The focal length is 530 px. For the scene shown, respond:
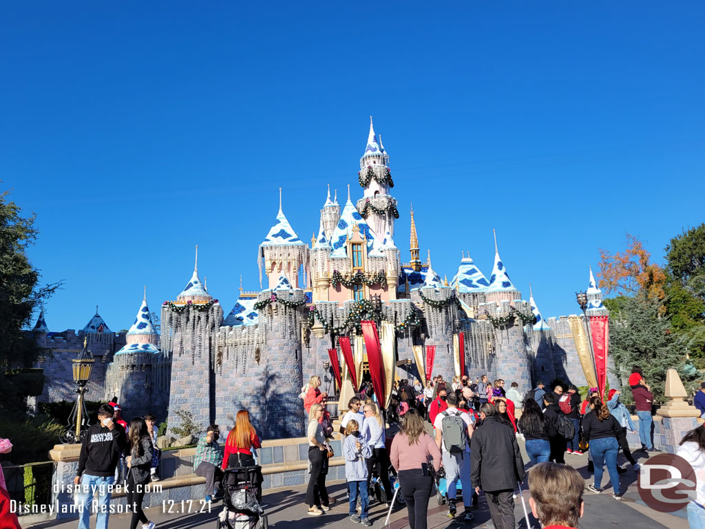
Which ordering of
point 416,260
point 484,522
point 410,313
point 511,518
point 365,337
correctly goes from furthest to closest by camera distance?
1. point 416,260
2. point 410,313
3. point 365,337
4. point 484,522
5. point 511,518

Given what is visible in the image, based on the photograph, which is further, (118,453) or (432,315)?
(432,315)

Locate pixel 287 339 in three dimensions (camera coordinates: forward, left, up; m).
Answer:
(27.91, 3.42, -3.97)

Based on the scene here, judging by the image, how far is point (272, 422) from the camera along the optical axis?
27.4 metres

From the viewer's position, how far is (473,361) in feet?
101

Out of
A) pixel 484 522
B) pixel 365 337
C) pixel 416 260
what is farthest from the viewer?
pixel 416 260

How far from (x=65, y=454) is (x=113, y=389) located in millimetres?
26325

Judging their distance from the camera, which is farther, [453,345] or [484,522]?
[453,345]

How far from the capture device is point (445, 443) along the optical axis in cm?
730

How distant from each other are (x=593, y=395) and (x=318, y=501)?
15.2ft

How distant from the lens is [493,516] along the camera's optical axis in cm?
583

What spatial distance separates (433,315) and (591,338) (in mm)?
14328

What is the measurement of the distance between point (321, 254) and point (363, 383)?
8147 mm

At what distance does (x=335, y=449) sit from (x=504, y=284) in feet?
77.4

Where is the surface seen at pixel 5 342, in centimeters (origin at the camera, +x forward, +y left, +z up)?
(2025, 1324, -298)

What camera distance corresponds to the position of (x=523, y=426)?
25.1 feet

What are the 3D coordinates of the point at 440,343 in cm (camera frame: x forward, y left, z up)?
(2889, -478, -430)

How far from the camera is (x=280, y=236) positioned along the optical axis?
3388cm

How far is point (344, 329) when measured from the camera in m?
28.1

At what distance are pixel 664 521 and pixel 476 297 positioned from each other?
28.6m

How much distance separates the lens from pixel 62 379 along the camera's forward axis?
109ft

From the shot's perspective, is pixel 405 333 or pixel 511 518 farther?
pixel 405 333

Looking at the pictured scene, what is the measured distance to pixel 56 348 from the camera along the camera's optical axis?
1318 inches
